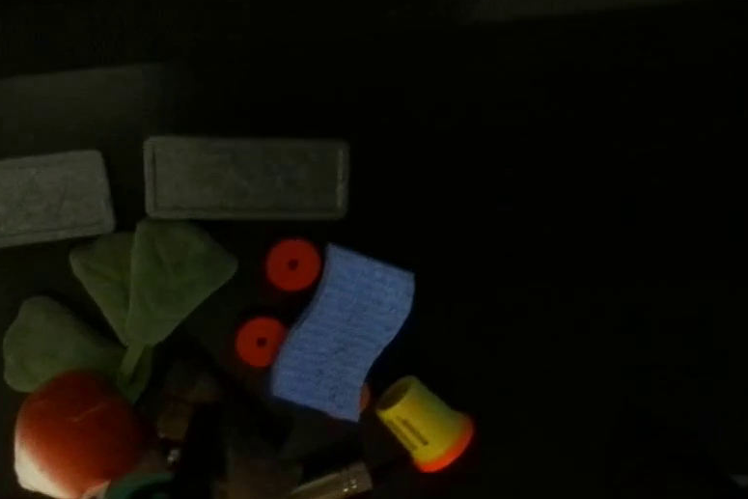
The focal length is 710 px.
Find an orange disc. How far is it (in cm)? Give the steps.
Pixel: (295, 262)
Edge pixels: (265, 264), (320, 264)
Span in pixels = 320 - 265 = 55 px
Actual span ~ 3.5 cm
Distance = focal length * actual span / span in pixels = 710 * 3.5 / 55 = 45.2 cm
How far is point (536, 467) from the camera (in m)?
0.525
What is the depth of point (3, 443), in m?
0.470
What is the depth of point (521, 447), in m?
0.518
